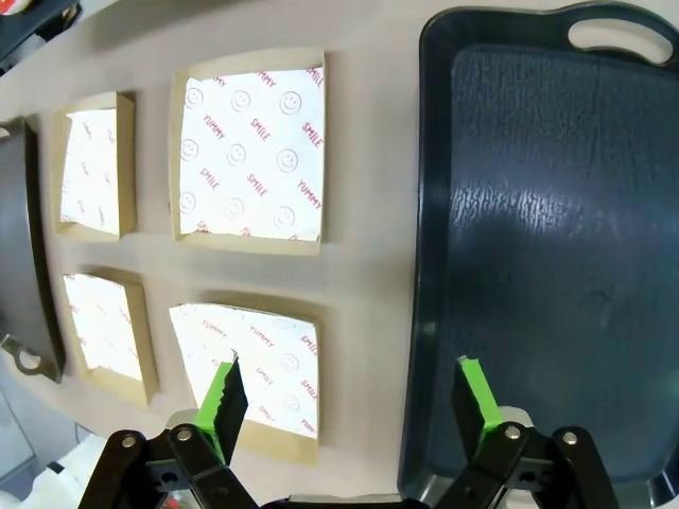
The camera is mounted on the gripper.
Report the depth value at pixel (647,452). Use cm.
about 23.6 centimetres

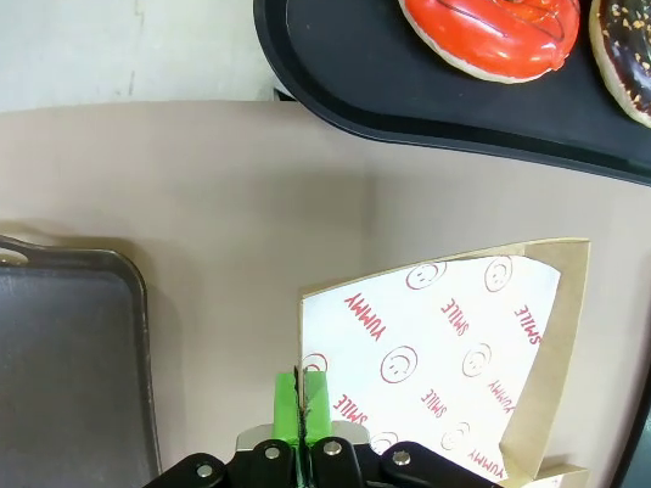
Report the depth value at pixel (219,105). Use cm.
about 29.5 centimetres

